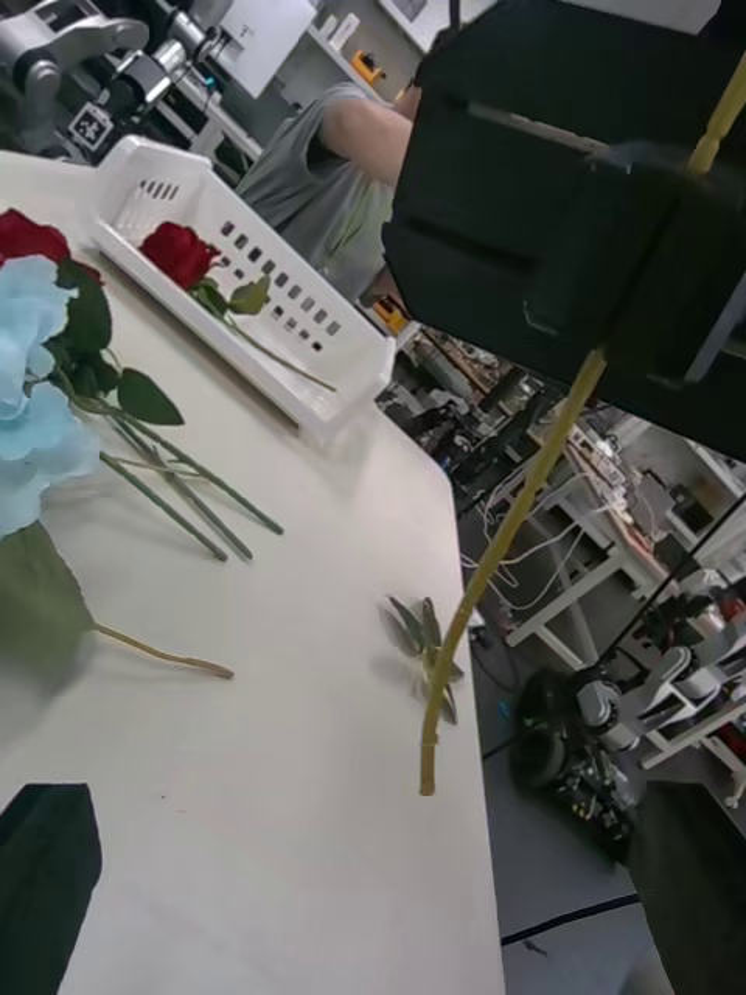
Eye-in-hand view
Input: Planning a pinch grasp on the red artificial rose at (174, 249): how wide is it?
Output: To fit around the red artificial rose at (174, 249), the fingers should spread 0.070 m.
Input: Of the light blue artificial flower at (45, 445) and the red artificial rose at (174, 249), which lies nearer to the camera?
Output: Weighing the light blue artificial flower at (45, 445) against the red artificial rose at (174, 249) for camera distance, the nearer is the light blue artificial flower.
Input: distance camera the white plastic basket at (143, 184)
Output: The white plastic basket at (143, 184) is at a depth of 0.686 m.
